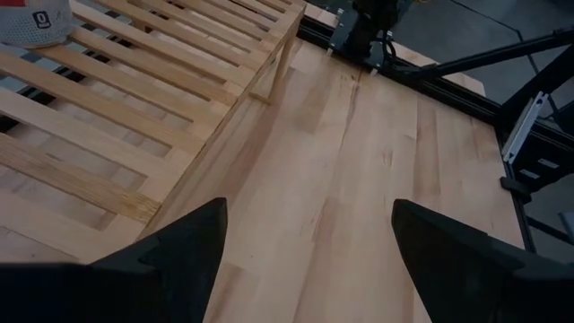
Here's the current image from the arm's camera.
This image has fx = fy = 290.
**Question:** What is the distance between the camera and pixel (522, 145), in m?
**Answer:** 0.65 m.

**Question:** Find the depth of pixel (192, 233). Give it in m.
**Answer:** 0.07 m.

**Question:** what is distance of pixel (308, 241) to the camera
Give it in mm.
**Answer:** 359 mm.

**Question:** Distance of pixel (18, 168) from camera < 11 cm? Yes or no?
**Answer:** No.

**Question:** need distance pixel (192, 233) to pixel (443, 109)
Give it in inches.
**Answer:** 27 in.

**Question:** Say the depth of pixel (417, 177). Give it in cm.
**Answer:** 48 cm.

